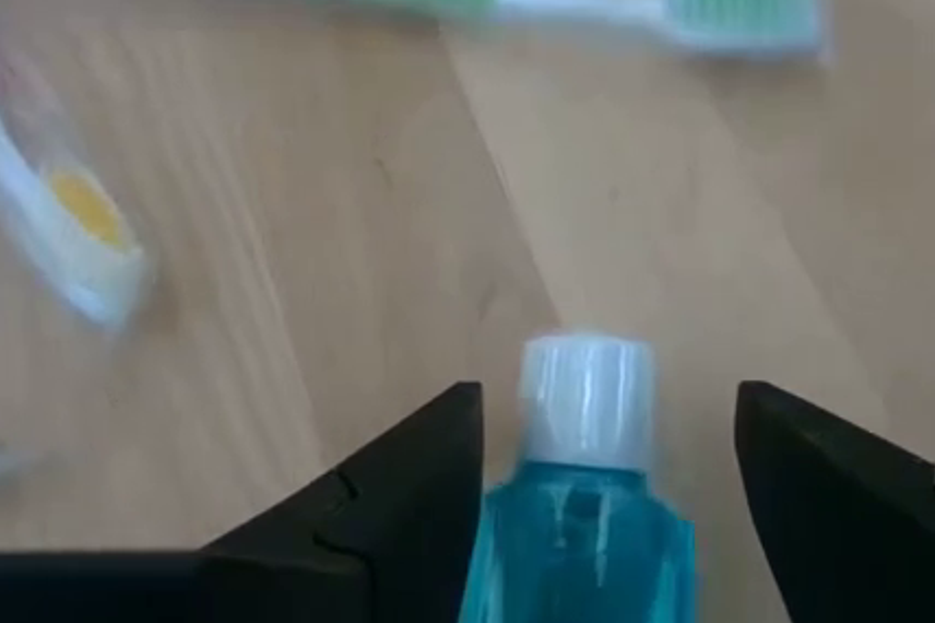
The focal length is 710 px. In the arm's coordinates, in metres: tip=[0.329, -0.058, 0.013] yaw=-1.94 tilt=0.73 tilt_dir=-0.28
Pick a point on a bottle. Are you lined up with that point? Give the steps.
Bottle: pixel (577, 589)
Where the gripper would land, going straight down: (609, 408)
Error right in the image ~ -0.005 m
Error up in the image ~ -0.026 m
Image right, in the arm's axes = (cos(yaw), sin(yaw)) = (cos(-1.94), sin(-1.94)) = (-0.361, -0.933)
Image up, in the arm's axes = (-sin(yaw), cos(yaw)) = (0.933, -0.361)
Move = error right * image right + error up * image up = -0.005 * (-0.361, -0.933) + (-0.026) * (0.933, -0.361) = (-0.022, 0.014) m
New position = tip + move = (0.329, -0.058) + (-0.022, 0.014) = (0.307, -0.044) m
Distance to move = sqrt((-0.022)**2 + 0.014**2) = 0.026 m
Lined up (within 0.02 m)? 0.026 >= 0.02, so no
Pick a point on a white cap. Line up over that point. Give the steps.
White cap: pixel (588, 370)
Where the gripper would land, going straight down: (609, 408)
Error right in the image ~ -0.003 m
Error up in the image ~ 0.005 m
Image right, in the arm's axes = (cos(yaw), sin(yaw)) = (cos(-1.94), sin(-1.94)) = (-0.361, -0.933)
Image up, in the arm's axes = (-sin(yaw), cos(yaw)) = (0.933, -0.361)
Move = error right * image right + error up * image up = -0.003 * (-0.361, -0.933) + 0.005 * (0.933, -0.361) = (0.006, 0.001) m
New position = tip + move = (0.329, -0.058) + (0.006, 0.001) = (0.335, -0.057) m
Distance to move = sqrt(0.006**2 + 0.001**2) = 0.006 m
Lined up already (within 0.02 m)? 0.006 < 0.02, so yes
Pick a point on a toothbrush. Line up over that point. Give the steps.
Toothbrush: pixel (728, 7)
Where the gripper would land, going straight down: (609, 408)
Error right in the image ~ 0.025 m
Error up in the image ~ 0.077 m
Image right, in the arm's axes = (cos(yaw), sin(yaw)) = (cos(-1.94), sin(-1.94)) = (-0.361, -0.933)
Image up, in the arm's axes = (-sin(yaw), cos(yaw)) = (0.933, -0.361)
Move = error right * image right + error up * image up = 0.025 * (-0.361, -0.933) + 0.077 * (0.933, -0.361) = (0.063, -0.051) m
New position = tip + move = (0.329, -0.058) + (0.063, -0.051) = (0.392, -0.109) m
Distance to move = sqrt(0.063**2 + (-0.051)**2) = 0.081 m
Lined up already (within 0.02 m)? 0.081 >= 0.02, so no
